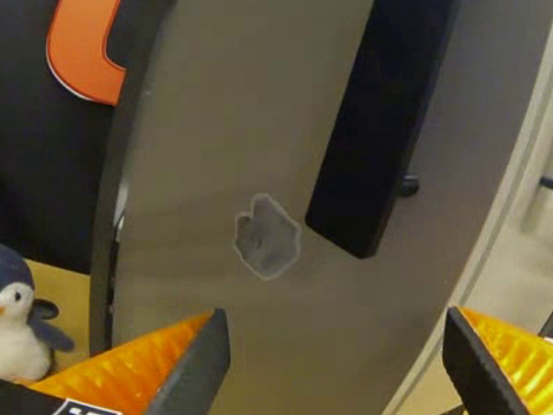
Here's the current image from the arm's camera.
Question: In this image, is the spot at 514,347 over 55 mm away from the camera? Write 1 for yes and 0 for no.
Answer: 1

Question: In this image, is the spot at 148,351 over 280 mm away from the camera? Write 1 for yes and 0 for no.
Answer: 0

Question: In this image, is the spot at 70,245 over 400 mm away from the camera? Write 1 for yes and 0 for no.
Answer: 1

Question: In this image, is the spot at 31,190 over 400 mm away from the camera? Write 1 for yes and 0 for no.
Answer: 1

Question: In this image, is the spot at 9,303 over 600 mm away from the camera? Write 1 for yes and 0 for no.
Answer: 0

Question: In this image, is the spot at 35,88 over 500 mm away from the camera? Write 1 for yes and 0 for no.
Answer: 1

